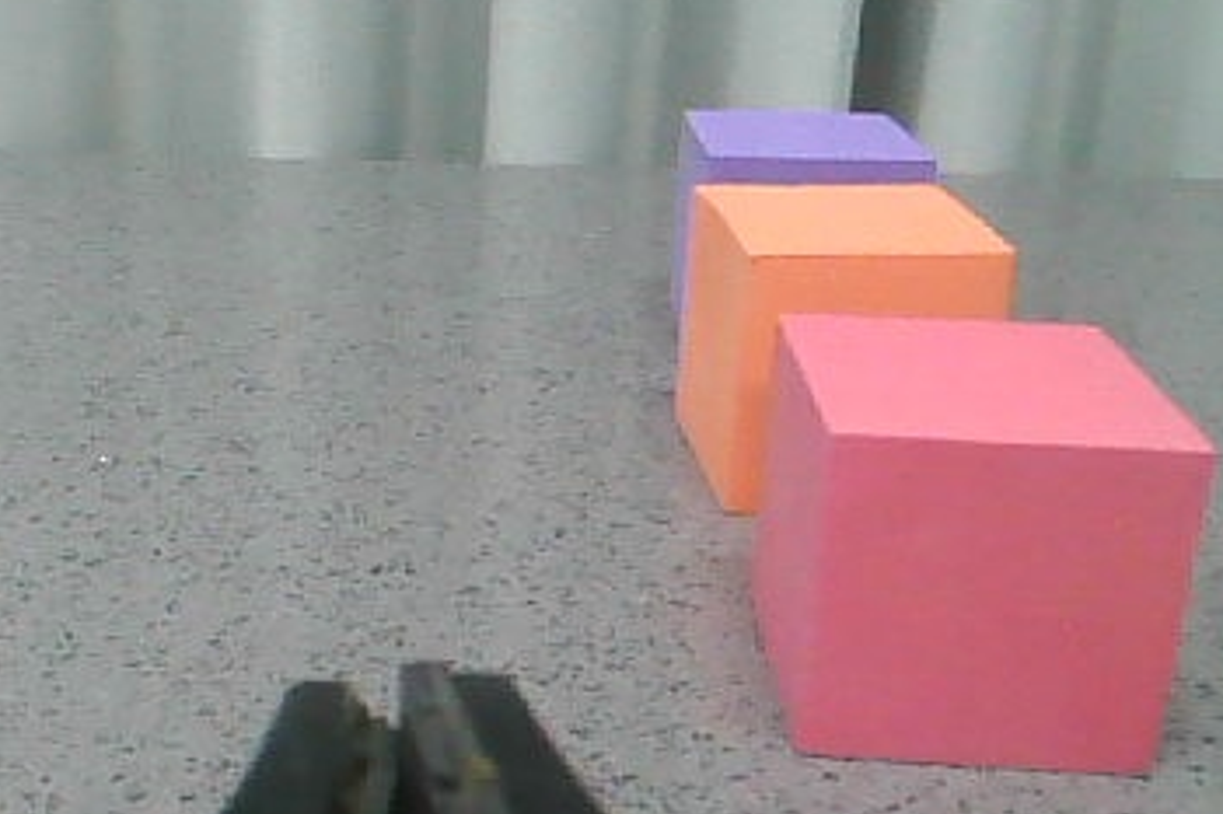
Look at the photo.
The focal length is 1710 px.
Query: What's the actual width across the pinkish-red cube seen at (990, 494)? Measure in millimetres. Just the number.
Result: 76
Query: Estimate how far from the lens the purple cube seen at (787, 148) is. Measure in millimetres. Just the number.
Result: 469
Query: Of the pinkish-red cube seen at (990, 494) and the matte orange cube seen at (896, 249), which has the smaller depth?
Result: pinkish-red cube
